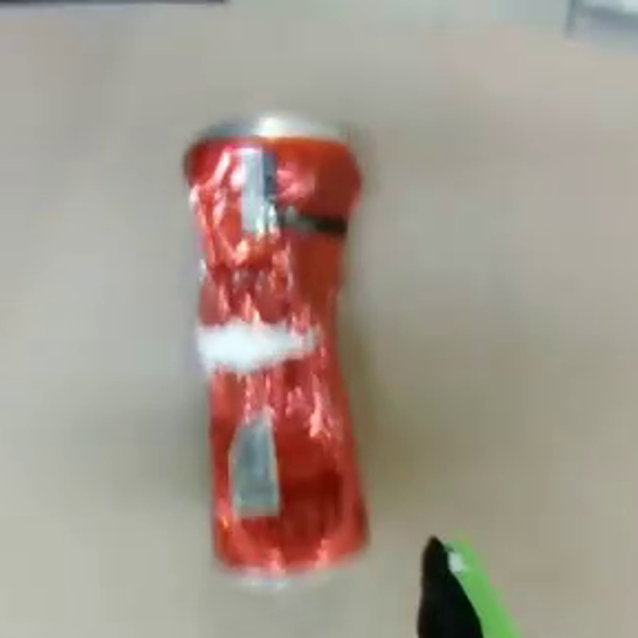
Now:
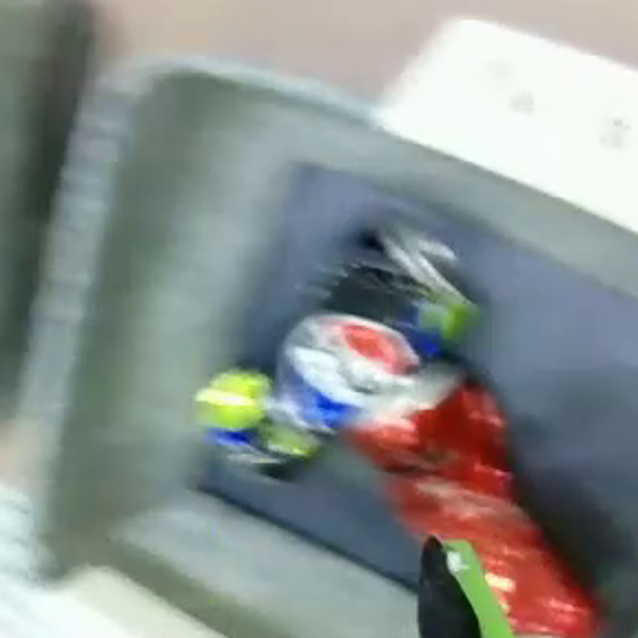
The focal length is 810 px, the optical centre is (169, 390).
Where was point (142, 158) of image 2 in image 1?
out of view
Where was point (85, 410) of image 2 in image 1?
out of view
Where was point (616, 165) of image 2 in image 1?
out of view
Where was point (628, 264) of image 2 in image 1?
out of view
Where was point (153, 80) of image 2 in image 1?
out of view
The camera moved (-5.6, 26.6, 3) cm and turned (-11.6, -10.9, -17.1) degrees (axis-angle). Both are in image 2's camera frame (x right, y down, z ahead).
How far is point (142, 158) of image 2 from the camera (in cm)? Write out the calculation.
Same point in image 1: out of view, so can't triangulate
Estimated depth: about 28.2 cm
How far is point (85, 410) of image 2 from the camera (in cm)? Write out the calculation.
Same point in image 1: out of view, so can't triangulate
Estimated depth: about 32.7 cm
